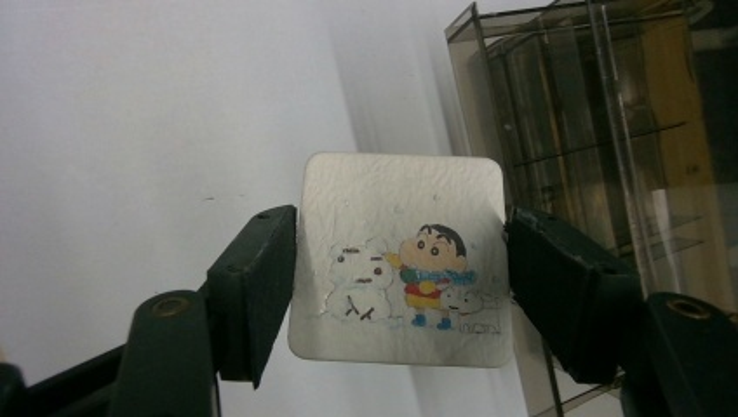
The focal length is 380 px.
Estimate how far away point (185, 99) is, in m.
0.225
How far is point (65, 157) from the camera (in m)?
0.207
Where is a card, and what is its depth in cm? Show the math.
Location: (401, 297)
Edges: (299, 255), (506, 263)
Apparent size = √((506 − 299)² + (263 − 255)²) = 207 px
Physical size ≈ 5.3 cm
Distance from the camera = focal length × physical size ÷ apparent size = 380 × 5.3 ÷ 207 = 9.7 cm
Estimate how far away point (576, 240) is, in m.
0.079
